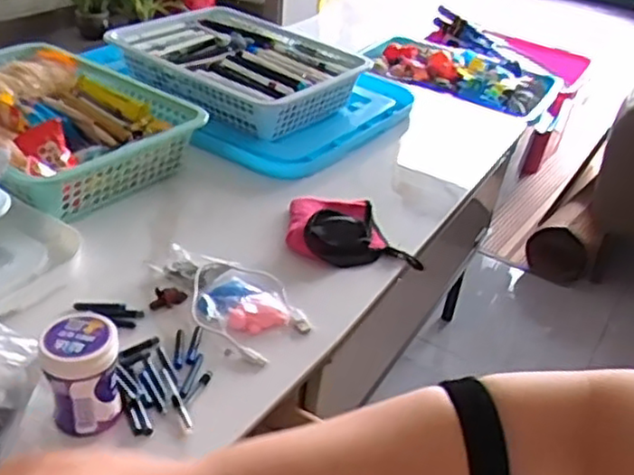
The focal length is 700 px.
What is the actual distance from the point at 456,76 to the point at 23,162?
3.817 ft

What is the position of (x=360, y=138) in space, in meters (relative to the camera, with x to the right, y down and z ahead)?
(0.064, -0.145, 1.026)

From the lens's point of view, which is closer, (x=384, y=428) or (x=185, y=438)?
(x=384, y=428)

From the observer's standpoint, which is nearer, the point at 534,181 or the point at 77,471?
the point at 77,471

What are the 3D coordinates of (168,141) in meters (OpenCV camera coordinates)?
(-0.176, -0.114, 0.843)

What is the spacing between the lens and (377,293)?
0.758m

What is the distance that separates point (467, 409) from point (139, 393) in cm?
30.8

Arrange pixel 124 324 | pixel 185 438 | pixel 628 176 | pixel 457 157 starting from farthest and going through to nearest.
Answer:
pixel 457 157 > pixel 628 176 > pixel 124 324 > pixel 185 438

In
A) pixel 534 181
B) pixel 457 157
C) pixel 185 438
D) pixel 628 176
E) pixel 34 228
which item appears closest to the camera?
pixel 185 438

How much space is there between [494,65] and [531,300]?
0.627m

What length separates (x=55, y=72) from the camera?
3.127 ft

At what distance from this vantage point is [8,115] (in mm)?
821

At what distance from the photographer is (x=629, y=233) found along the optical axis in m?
1.462

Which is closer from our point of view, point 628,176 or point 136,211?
point 136,211

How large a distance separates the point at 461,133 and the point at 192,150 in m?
0.748

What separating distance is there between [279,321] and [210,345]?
0.074 m

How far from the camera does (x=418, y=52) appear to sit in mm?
1727

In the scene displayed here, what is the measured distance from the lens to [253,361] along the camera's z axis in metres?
0.625

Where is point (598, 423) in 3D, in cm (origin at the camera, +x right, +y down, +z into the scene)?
(14.0, 9.3, 34.2)

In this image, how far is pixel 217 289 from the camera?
2.240ft

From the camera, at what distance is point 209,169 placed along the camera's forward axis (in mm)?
922

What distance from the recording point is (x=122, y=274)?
0.760m

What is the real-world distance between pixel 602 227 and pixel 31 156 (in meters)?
1.155
